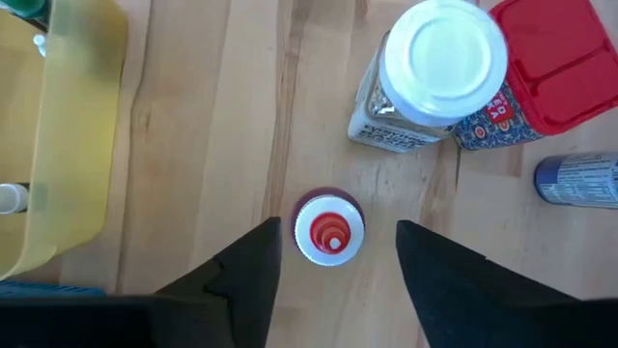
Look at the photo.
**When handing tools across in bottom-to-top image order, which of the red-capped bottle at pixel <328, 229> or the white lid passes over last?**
the white lid

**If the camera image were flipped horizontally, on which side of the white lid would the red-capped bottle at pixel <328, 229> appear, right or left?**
right

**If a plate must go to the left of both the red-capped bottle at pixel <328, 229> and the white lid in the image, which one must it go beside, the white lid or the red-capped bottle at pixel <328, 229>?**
the red-capped bottle

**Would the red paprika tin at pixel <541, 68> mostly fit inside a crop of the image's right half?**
yes

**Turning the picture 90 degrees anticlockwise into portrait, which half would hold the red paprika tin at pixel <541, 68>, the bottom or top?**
top

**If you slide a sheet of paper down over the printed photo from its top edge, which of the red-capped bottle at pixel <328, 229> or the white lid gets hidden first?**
the white lid

